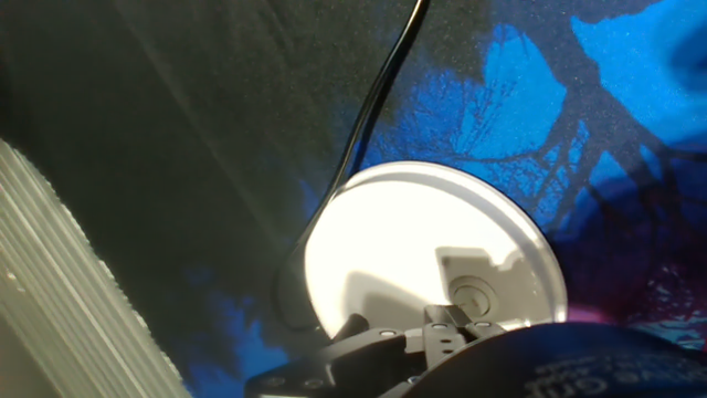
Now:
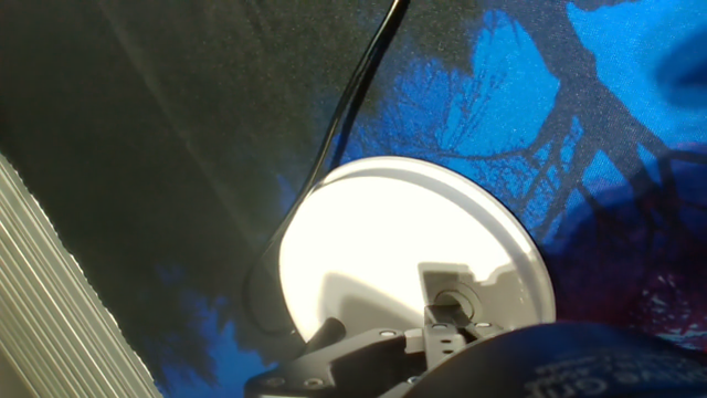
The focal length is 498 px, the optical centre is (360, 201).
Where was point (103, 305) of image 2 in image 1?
[132, 308]
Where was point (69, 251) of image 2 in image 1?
[99, 258]
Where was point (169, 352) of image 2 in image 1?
[197, 351]
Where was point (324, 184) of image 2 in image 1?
[345, 188]
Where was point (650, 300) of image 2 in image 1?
[655, 289]
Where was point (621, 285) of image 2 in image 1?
[628, 276]
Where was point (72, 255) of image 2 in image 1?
[102, 262]
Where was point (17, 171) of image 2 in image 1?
[49, 183]
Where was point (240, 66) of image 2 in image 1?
[264, 80]
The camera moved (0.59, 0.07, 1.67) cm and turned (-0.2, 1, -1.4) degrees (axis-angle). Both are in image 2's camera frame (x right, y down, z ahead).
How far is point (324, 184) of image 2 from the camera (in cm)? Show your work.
Match in image 1: (345, 188)
Lens distortion: small
With the camera's turn undone = (345, 188) rotated by (0.2, -1, 1.4) degrees = (337, 186)
Disparity in x = 337 - 324 = 13 px
Pixels from centre = 337 - 360 = -23 px
Depth = (focal length * move right - pixels from centre * move ahead) / disparity = (498 * 0.59 - (-23) * 1.67) / 13 = (293.82 - (-38.41)) / 13 = 332.23 / 13 = 25.6 cm
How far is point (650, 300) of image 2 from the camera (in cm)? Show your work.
Match in image 1: (655, 289)
Lens distortion: small
With the camera's turn undone = (655, 289) rotated by (0.2, -1, 1.4) degrees = (641, 293)
Disparity in x = 641 - 650 = -9 px, too small to triangulate
Estimated depth ≈ 20.3 cm
